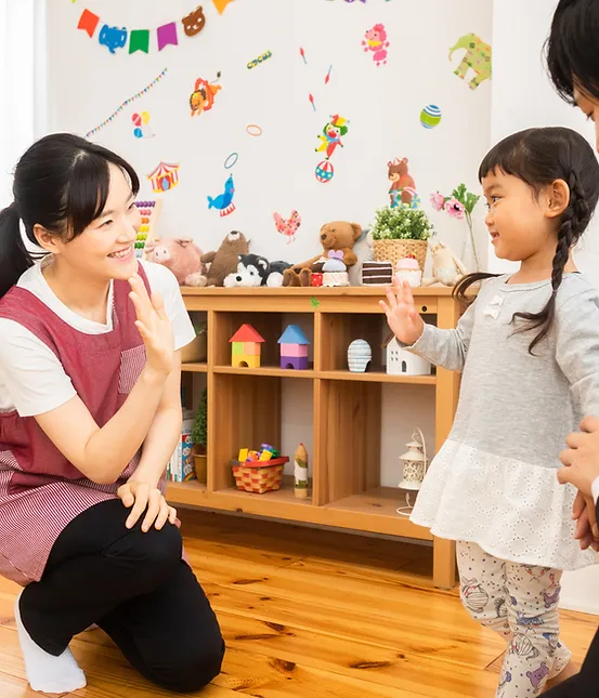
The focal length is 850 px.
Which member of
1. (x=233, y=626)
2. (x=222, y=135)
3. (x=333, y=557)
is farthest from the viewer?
(x=222, y=135)

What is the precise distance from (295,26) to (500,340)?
5.45 ft

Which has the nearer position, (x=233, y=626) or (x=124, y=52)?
(x=233, y=626)

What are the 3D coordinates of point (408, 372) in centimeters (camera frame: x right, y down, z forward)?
(29, 6, 222)

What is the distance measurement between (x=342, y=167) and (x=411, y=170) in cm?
23

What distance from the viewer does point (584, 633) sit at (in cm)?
178

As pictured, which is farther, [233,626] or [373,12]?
[373,12]

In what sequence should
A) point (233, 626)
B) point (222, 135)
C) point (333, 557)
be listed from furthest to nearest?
point (222, 135) > point (333, 557) > point (233, 626)

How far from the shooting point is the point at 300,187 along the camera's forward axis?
271cm

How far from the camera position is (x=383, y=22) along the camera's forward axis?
253cm

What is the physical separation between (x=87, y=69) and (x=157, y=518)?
2254mm

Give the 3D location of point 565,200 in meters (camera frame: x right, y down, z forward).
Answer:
(0.43, -0.24, 1.36)

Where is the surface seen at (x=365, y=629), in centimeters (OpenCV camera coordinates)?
(14, 59, 178)

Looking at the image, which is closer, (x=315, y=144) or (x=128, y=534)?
(x=128, y=534)

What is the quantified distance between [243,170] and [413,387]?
934 mm

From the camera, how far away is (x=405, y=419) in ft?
8.36

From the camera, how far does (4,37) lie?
10.5 feet

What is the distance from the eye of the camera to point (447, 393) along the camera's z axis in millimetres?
2100

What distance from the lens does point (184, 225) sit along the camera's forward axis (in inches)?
117

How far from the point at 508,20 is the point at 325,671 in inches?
59.0

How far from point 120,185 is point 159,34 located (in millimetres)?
1716

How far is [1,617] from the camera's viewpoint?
1.83 meters

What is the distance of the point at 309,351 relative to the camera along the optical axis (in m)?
2.63
